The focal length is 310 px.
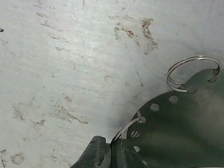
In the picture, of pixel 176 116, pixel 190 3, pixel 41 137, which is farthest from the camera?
pixel 41 137

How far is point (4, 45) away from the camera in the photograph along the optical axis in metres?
0.155

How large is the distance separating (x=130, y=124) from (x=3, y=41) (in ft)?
0.251

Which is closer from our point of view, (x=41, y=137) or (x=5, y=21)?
(x=5, y=21)

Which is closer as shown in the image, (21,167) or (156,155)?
(156,155)

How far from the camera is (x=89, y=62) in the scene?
0.494ft

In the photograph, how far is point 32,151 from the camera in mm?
179

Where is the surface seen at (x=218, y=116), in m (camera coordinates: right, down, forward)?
(0.053, 0.016, 0.148)

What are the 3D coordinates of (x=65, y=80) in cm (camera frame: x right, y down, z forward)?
(-2.3, -0.2, 15.7)

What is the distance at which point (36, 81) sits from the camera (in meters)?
0.160

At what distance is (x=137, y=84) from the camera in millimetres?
150

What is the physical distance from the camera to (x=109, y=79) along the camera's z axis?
15.2cm

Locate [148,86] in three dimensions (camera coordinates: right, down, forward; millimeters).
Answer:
(18, 2, 150)

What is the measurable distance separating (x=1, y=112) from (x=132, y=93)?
0.250 ft

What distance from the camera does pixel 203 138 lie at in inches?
6.08

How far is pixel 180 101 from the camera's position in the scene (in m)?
0.148

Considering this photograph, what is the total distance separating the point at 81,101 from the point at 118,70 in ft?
0.088

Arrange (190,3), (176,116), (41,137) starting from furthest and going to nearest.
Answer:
1. (41,137)
2. (176,116)
3. (190,3)

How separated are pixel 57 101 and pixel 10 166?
0.196 feet

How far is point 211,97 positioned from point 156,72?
29mm

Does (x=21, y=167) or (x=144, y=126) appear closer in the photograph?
(x=144, y=126)

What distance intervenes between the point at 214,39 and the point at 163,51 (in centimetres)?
2.3

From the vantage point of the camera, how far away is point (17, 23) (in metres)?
0.149
